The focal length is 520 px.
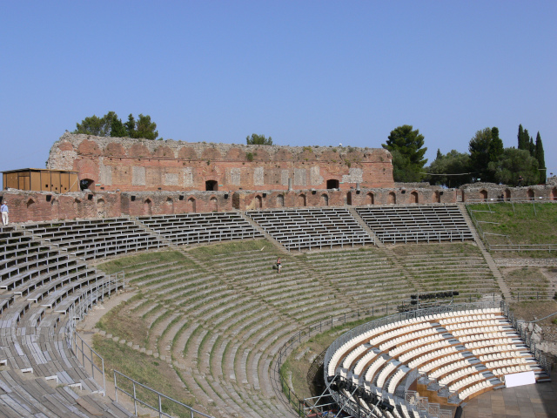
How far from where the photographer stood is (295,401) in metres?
14.3

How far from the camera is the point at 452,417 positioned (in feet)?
50.9

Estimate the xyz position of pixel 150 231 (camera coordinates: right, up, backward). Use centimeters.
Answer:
(-625, -108, -2542)

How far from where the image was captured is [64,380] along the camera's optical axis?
9.16 meters

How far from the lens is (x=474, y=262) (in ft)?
93.3

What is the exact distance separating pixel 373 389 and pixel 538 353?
943 cm

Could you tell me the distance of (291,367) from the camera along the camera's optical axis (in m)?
16.6

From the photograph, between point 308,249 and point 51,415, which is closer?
point 51,415

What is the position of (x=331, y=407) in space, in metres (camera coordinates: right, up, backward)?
(1.44, -5.45, -14.30)

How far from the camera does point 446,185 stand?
189ft

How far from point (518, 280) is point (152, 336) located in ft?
65.6

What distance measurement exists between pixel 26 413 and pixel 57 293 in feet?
25.6

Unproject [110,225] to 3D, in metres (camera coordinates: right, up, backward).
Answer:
(-7.94, -0.76, -24.62)

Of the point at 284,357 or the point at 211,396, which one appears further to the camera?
the point at 284,357

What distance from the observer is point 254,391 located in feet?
45.6

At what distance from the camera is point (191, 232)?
2630 cm

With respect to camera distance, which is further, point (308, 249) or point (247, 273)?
point (308, 249)

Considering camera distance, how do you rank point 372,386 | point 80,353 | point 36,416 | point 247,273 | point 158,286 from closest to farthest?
point 36,416 → point 80,353 → point 372,386 → point 158,286 → point 247,273

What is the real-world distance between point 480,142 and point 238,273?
129ft

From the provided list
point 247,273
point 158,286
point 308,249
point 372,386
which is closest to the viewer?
point 372,386

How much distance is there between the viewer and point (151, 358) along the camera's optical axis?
1333cm

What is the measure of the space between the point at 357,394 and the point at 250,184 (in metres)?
24.6

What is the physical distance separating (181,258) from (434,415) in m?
12.4
